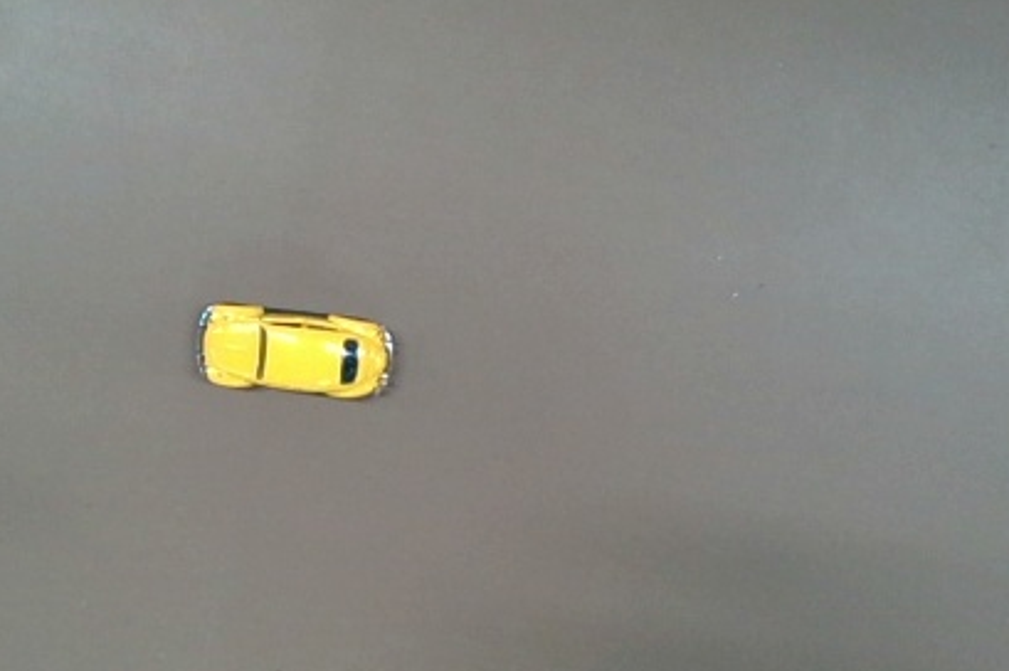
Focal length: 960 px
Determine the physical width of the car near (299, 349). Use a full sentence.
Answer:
For the car near (299, 349), the width is 4.5 centimeters.
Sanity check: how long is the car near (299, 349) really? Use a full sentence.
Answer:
The overall length of the car near (299, 349) works out to 10.8 centimeters.
